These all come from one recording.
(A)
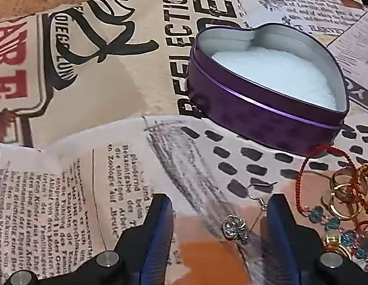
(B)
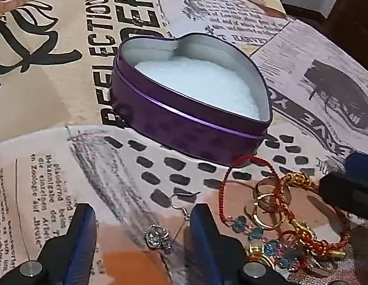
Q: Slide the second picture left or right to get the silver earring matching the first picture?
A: Right.
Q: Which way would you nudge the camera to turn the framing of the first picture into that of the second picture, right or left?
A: Right.
